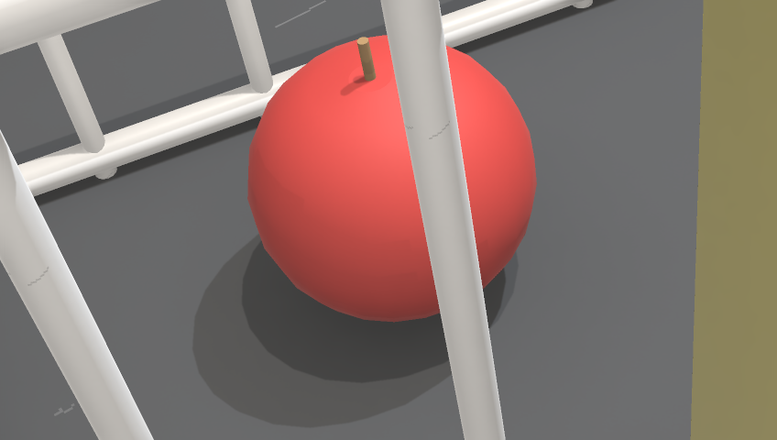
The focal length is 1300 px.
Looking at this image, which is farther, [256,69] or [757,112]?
[256,69]

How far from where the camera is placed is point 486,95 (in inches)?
11.26

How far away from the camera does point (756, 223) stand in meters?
0.154

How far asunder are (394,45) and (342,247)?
13.3cm

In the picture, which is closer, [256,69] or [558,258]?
[558,258]

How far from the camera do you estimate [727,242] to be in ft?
0.547

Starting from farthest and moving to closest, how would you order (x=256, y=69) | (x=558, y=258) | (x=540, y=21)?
(x=540, y=21)
(x=256, y=69)
(x=558, y=258)

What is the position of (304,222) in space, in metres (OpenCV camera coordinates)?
(-0.018, 0.000, 0.279)

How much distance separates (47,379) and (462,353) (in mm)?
165

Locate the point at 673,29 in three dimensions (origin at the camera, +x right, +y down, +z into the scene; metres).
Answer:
(0.082, -0.055, 0.375)

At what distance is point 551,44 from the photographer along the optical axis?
1.241 feet

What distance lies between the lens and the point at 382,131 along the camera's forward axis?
0.899 ft

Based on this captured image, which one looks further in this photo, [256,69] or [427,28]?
[256,69]

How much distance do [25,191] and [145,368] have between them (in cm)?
18.0

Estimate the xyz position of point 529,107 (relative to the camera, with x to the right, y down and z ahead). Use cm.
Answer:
(3.9, -3.1, 36.1)

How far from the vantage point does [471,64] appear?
29.3 centimetres

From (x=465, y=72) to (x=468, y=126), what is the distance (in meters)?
0.016

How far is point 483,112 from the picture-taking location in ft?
0.926

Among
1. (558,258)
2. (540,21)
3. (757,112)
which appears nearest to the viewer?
(757,112)

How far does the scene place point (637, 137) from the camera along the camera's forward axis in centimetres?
34.7

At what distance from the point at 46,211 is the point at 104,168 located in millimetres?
20

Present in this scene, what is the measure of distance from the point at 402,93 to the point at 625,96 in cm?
21.7

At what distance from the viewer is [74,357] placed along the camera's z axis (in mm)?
159
